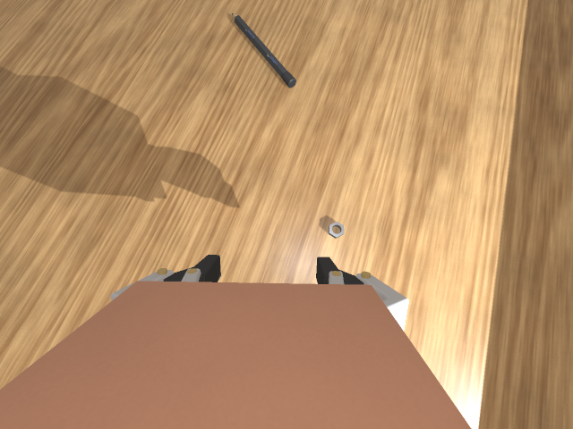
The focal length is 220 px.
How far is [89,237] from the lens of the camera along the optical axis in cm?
21.3

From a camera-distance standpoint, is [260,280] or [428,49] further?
[428,49]

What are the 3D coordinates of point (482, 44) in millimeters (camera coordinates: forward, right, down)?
(250, 227, -198)

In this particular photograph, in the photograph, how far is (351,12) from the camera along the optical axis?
0.901ft

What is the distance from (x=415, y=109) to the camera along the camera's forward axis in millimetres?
231

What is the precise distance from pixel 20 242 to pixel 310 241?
0.948 ft

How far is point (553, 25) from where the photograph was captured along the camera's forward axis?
0.251m

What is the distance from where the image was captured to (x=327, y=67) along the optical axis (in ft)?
0.831

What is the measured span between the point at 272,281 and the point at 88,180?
22.5cm

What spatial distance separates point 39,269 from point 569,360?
1.507ft

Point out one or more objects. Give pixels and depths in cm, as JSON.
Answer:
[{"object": "nut", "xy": [340, 228], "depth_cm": 19.7}, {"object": "pencil", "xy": [265, 52], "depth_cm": 25.1}]

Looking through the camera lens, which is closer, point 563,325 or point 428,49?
point 563,325

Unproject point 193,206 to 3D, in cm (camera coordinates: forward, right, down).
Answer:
(21.5, -9.3, -0.8)

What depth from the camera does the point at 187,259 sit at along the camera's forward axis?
0.202 m

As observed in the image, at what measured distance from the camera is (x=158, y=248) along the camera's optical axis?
206 mm

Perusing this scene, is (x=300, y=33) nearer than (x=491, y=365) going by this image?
No

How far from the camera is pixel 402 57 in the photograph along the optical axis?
25.1cm

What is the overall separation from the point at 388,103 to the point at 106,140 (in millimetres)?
317
